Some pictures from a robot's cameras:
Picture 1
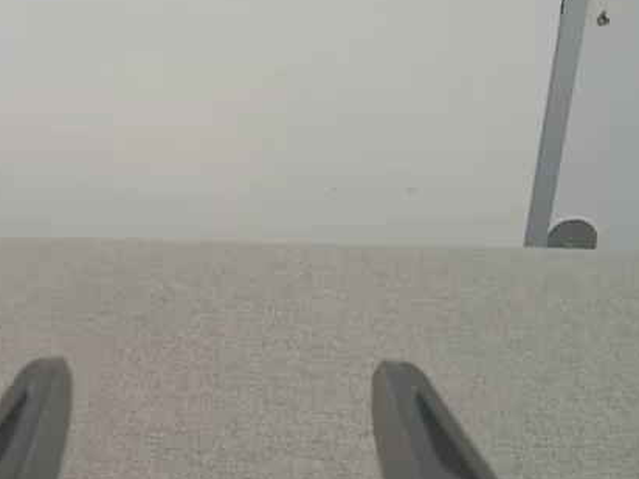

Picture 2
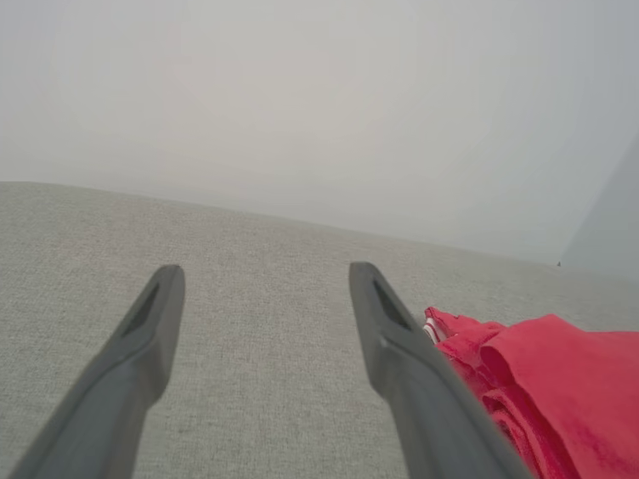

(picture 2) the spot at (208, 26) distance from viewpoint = 21 in
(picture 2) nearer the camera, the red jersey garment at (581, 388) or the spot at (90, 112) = the red jersey garment at (581, 388)
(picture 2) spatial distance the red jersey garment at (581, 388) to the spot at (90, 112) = 26 in
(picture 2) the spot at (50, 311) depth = 11 in
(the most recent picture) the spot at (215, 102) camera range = 24 in
